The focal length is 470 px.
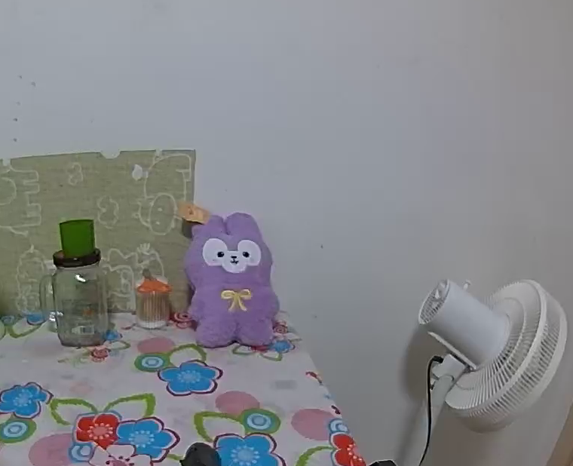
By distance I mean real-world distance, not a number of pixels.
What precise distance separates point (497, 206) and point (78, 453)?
905 mm

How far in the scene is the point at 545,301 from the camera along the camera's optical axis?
2.346ft

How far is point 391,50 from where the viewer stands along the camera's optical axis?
0.809 m

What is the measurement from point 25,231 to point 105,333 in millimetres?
242

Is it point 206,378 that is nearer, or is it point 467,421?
point 206,378

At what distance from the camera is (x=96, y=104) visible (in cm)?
70.5

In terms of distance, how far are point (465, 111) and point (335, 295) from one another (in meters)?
0.459

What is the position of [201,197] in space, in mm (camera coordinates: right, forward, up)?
(-141, 781, 60)

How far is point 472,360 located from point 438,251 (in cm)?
23.4

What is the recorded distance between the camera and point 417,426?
1.005 metres

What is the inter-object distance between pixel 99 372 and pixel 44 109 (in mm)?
444

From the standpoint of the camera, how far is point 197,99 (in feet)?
2.446

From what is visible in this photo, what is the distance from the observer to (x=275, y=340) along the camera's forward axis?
72.0cm

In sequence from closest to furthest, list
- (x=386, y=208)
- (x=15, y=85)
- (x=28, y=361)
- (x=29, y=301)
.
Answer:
(x=28, y=361) < (x=15, y=85) < (x=29, y=301) < (x=386, y=208)

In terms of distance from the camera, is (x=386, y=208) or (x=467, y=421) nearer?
(x=467, y=421)

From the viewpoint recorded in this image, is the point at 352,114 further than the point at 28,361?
Yes

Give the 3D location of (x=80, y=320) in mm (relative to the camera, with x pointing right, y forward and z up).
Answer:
(-302, 627, -124)

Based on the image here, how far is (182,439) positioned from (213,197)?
43.7 centimetres

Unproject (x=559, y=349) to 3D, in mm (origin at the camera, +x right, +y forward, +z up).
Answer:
(470, 668, -158)

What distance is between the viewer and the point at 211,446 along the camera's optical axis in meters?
0.446

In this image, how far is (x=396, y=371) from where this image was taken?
3.126ft

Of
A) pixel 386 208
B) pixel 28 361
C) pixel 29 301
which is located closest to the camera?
pixel 28 361

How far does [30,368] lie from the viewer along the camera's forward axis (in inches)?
21.75
